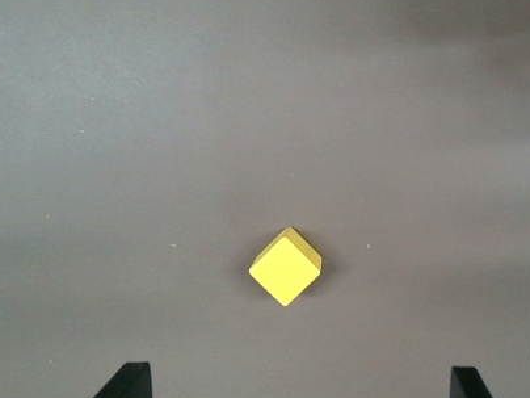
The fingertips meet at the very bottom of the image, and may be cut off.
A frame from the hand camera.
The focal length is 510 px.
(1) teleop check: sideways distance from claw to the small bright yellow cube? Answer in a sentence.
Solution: That's 1.3 in left.
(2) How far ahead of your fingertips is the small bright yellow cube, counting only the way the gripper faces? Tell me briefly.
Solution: 11.7 in from the fingertips.
